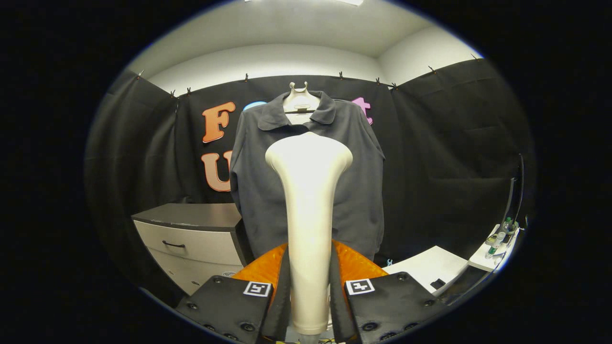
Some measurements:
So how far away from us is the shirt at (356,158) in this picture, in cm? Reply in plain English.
Depth: 48.5 centimeters.
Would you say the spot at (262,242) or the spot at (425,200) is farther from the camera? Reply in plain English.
the spot at (425,200)
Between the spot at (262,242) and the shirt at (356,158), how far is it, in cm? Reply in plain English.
About 42.4 centimeters, straight-line.
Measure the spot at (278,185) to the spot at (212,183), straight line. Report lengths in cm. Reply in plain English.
It comes to 103.1 centimeters.
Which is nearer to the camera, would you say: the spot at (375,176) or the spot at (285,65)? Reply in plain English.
the spot at (375,176)
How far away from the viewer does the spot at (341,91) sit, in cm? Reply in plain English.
Roughly 123.4 centimeters from the viewpoint.
